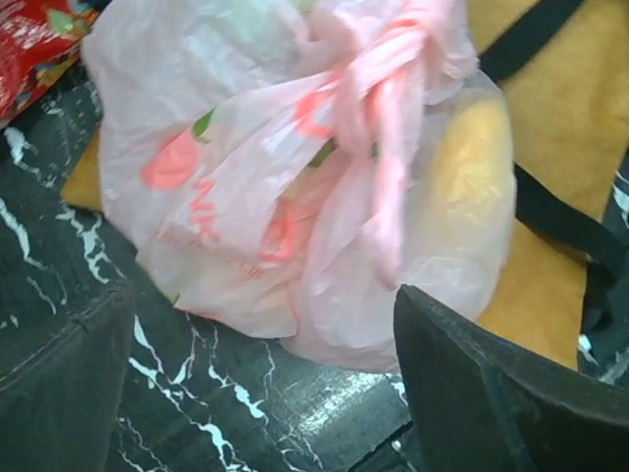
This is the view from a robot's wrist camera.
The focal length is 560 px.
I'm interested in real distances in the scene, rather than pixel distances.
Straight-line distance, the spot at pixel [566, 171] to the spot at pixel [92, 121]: 36.9 cm.
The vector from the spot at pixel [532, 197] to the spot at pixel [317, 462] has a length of 25.6 cm.
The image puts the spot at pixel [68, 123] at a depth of 41.7 cm.
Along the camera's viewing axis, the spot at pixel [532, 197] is 44.2 cm out.
